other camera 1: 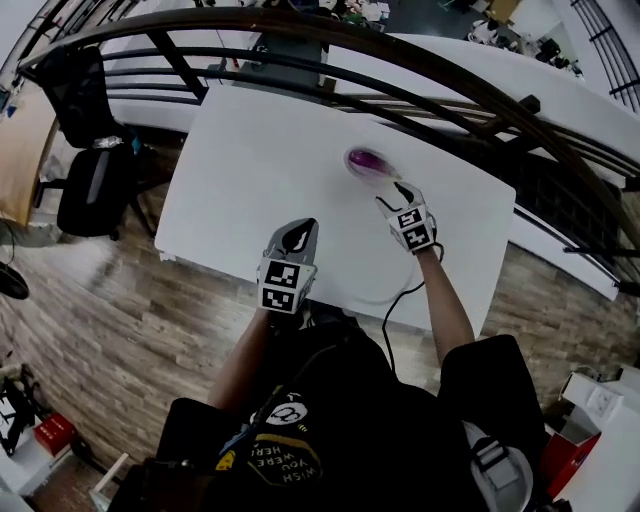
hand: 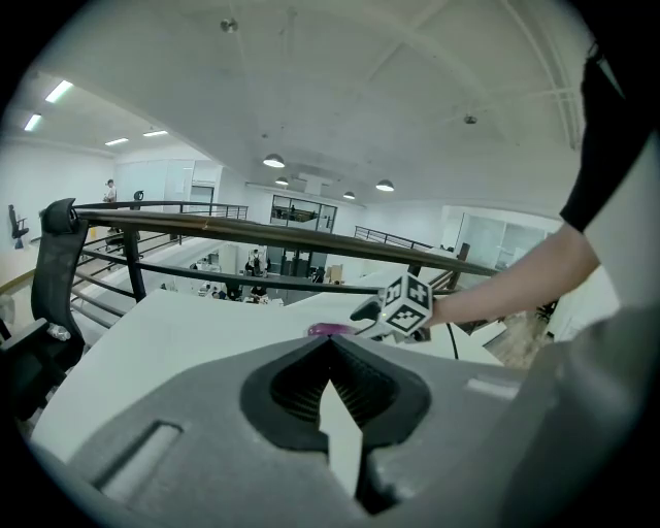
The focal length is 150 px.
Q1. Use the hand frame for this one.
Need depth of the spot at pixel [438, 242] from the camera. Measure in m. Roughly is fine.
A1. Somewhere near 4.1 meters.

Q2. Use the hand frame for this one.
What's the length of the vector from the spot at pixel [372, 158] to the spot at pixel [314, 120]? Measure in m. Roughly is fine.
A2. They're about 2.2 meters apart.

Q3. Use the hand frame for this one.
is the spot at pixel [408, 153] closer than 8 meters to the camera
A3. yes

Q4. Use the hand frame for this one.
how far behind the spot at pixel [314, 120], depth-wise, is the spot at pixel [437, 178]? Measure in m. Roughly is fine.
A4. I'd say 0.7 meters.

